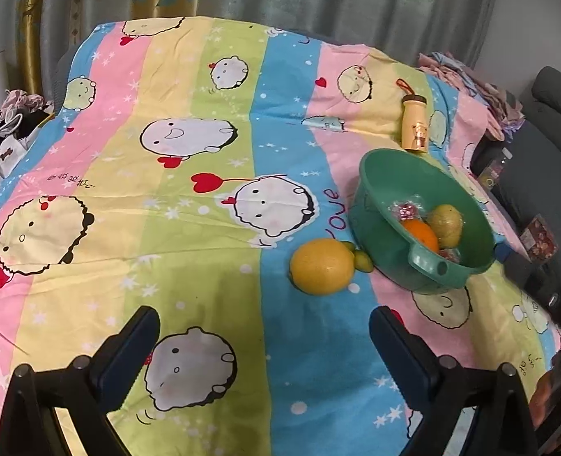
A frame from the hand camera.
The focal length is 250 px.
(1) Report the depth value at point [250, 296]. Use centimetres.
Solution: It's 21.5cm away.
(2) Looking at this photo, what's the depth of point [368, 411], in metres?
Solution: That's 0.155m.
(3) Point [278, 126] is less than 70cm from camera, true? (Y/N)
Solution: Y
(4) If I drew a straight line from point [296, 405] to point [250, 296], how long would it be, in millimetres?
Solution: Around 103mm, point to point.
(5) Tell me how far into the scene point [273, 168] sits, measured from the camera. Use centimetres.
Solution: That's 35.6cm.
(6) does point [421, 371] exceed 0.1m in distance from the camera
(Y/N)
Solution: N
